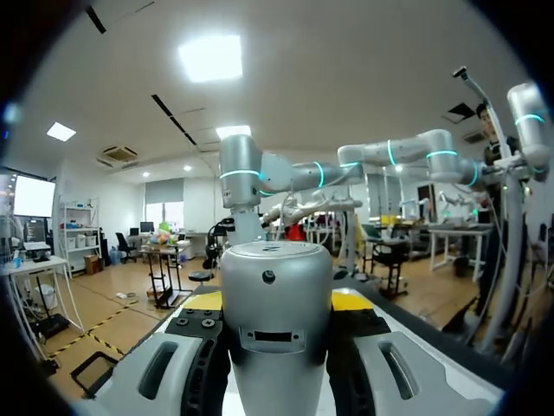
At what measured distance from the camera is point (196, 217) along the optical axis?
4.524 meters

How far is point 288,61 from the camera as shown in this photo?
1.435 m

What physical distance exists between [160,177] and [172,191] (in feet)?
1.968

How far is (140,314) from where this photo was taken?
1.424 m

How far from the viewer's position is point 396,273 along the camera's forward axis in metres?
2.364

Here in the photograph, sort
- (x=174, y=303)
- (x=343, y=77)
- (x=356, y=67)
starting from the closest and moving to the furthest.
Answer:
(x=356, y=67) → (x=343, y=77) → (x=174, y=303)

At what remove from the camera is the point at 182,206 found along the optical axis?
4.481m

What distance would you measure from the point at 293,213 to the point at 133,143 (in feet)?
10.959

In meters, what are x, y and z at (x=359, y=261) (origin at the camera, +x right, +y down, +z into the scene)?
(1.443, 0.863, 3.092)

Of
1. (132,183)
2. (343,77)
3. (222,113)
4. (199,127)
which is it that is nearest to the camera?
(343,77)

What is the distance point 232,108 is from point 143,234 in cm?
425.4

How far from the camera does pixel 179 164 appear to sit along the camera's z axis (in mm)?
3854

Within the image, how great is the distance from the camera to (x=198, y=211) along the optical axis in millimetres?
4546

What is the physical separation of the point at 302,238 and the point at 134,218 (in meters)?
4.863

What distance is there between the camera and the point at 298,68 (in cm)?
153.1

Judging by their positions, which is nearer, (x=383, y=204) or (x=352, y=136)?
(x=352, y=136)

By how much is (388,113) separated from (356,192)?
274.6 centimetres

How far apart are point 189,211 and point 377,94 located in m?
4.881

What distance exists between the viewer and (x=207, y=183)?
181.75 inches

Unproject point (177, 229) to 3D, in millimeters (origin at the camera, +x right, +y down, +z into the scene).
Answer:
(-2847, 402, 4425)

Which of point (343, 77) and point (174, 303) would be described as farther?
point (174, 303)

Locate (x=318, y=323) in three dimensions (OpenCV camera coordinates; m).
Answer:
(0.016, 0.048, 0.069)

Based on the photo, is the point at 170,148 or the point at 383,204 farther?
the point at 383,204
